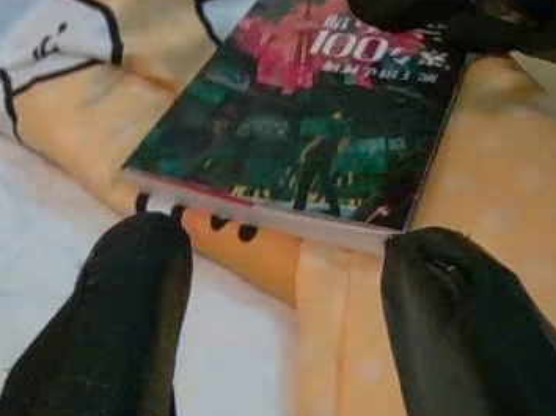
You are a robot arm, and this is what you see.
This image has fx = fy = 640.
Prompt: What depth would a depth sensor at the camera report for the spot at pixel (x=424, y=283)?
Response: approximately 9 cm

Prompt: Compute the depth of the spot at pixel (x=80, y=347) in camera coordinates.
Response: approximately 7 cm

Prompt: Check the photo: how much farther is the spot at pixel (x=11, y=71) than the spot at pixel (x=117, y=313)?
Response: approximately 28 cm

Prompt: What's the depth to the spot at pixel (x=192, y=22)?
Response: approximately 38 cm

